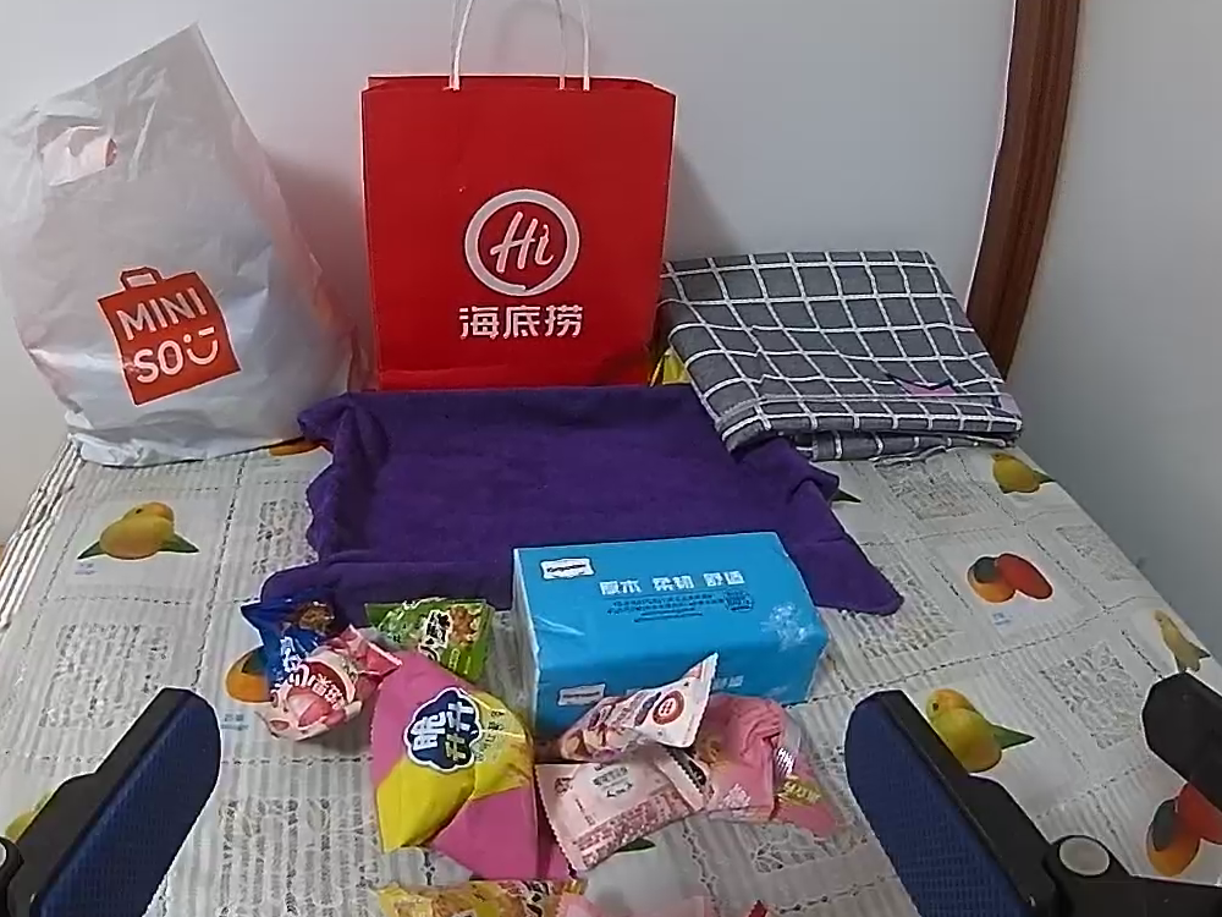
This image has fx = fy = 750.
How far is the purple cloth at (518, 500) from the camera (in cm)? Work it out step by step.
Real span ≈ 35.3 cm
Opposite edges: (310, 502), (829, 499)
Apparent span = √((829 - 310)² + (502 - 499)²) = 519 px
Distance from the camera = focal length × real span / apparent span = 750 × 35.3 / 519 = 51.0 cm
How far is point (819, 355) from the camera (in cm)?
63.0
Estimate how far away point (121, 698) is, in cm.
36.6
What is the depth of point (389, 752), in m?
0.30
